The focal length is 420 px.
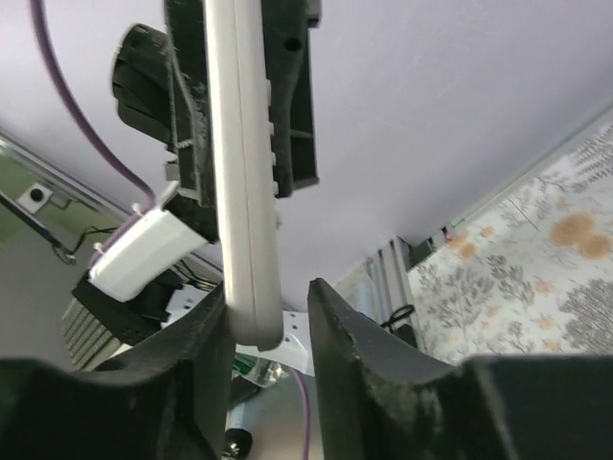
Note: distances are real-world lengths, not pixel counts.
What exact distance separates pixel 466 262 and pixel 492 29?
0.322 meters

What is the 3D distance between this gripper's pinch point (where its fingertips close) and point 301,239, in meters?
0.659

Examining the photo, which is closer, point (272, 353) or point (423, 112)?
point (272, 353)

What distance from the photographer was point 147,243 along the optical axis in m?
0.402

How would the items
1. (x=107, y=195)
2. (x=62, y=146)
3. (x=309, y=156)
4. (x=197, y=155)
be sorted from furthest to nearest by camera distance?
(x=107, y=195), (x=62, y=146), (x=309, y=156), (x=197, y=155)

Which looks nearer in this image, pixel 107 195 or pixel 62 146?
pixel 62 146

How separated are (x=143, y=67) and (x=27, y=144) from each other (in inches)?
23.51

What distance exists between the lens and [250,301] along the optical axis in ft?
0.370

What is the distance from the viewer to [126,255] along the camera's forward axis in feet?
1.372

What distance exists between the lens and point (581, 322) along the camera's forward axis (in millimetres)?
430

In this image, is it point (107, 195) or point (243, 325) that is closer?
point (243, 325)

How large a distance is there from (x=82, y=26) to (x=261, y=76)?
638mm

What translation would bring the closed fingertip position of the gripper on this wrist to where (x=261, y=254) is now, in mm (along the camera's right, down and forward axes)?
(0, -13, -35)

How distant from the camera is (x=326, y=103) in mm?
653

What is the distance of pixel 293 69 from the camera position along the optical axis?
172 millimetres

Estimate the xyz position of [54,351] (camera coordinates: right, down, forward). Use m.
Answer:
(-1.328, 0.638, 2.063)

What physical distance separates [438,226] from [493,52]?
0.981 feet

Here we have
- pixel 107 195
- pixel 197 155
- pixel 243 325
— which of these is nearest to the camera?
pixel 243 325

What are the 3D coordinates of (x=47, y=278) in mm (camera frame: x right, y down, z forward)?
(-1493, 278, 2263)

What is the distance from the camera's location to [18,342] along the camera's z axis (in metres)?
2.004

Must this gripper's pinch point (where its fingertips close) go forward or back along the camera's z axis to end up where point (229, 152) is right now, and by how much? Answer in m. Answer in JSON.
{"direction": "back", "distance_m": 0.035}

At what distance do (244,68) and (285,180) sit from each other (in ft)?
0.151

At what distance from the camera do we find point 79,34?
0.604 meters

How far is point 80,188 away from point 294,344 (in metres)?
0.526

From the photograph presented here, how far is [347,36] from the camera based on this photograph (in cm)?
59.7

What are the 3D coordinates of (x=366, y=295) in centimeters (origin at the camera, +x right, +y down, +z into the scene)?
(10.6, 11.8, 75.5)

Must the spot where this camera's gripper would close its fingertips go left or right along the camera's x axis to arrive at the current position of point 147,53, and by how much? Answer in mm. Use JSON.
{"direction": "left", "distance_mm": 92}
